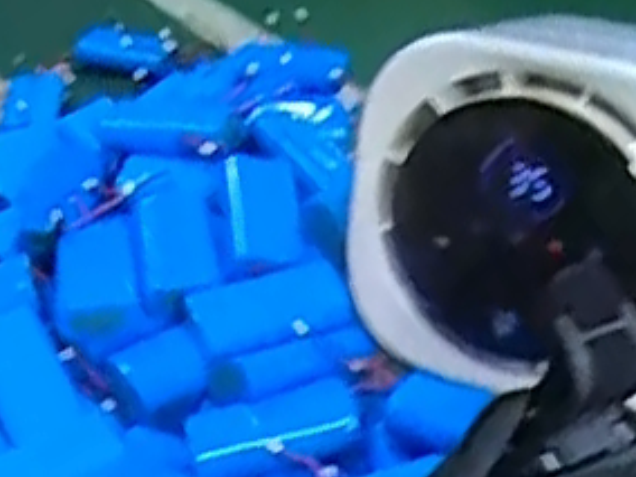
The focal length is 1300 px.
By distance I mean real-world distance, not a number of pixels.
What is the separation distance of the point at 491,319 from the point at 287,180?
0.151 m

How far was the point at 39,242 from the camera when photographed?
2.047ft

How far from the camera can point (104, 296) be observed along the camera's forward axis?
574 millimetres

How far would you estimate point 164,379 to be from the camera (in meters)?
0.546

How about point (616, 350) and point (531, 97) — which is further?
point (531, 97)

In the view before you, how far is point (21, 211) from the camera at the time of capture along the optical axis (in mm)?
661

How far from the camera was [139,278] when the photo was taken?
58.4 cm

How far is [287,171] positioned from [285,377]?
0.428 feet

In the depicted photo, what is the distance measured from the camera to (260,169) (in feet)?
2.041

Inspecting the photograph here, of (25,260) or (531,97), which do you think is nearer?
(531,97)

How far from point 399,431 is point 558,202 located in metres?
0.114

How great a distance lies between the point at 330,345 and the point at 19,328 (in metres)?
0.143

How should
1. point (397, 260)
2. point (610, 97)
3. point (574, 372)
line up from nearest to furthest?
point (574, 372) → point (610, 97) → point (397, 260)

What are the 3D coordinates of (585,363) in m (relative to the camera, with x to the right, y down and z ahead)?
(0.087, 0.041, 0.422)

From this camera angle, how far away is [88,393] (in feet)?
1.925

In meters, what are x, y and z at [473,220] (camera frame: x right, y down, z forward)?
(0.060, -0.007, 0.505)

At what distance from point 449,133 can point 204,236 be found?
0.147 meters

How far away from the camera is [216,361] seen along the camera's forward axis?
0.548m

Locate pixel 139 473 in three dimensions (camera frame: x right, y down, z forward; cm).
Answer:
(-7.3, 9.7, 53.0)

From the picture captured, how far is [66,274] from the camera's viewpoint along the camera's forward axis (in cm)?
59.2

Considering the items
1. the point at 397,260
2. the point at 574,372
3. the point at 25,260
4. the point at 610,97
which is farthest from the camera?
the point at 25,260

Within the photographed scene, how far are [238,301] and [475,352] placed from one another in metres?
0.104

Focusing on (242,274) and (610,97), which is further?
(242,274)
